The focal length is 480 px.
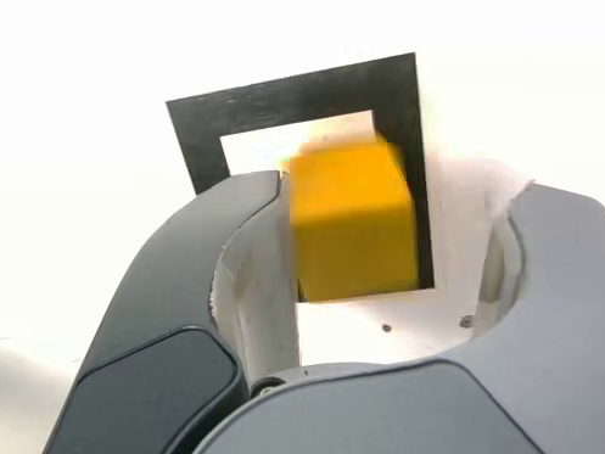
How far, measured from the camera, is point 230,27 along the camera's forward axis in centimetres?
17.2

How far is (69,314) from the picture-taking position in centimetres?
24.8

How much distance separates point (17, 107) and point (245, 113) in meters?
0.096

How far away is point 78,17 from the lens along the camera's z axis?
0.568 ft

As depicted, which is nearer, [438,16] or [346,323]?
[438,16]

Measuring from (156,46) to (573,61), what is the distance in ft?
0.500

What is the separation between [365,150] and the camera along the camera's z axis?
7.03 inches

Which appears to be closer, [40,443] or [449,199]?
[449,199]

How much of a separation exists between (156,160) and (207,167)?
0.073ft

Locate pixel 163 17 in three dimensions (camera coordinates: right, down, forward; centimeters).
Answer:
(-5.1, -7.7, 17.1)

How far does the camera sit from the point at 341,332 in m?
0.241

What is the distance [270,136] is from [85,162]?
0.271 feet

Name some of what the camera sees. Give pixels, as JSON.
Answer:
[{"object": "yellow cube", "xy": [351, 220]}]

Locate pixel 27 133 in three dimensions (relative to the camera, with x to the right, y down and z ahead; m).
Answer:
(-0.118, -0.040, 0.198)

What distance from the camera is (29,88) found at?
188 mm

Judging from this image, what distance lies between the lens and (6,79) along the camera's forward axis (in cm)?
18.7

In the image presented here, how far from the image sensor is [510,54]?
0.558 ft

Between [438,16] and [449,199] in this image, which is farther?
[449,199]
